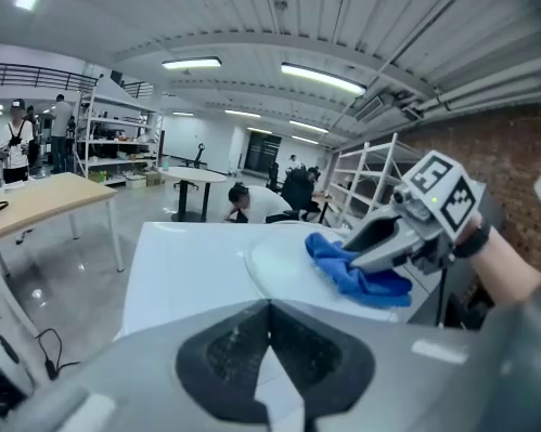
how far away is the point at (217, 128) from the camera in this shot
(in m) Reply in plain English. From the viewpoint of this photo, the point at (217, 128) is 4.97m away.
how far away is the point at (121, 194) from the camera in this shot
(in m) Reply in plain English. From the viewpoint of this photo, the point at (121, 194) is 2.44m away.
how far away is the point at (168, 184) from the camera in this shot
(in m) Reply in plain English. From the viewpoint of this photo, the point at (168, 184) is 3.74m away.
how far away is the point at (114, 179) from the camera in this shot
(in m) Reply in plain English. From the viewpoint of this photo, the point at (114, 179) is 2.60m away.
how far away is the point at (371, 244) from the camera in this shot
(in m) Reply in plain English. From the viewpoint of this photo, the point at (371, 244) is 0.23m away.
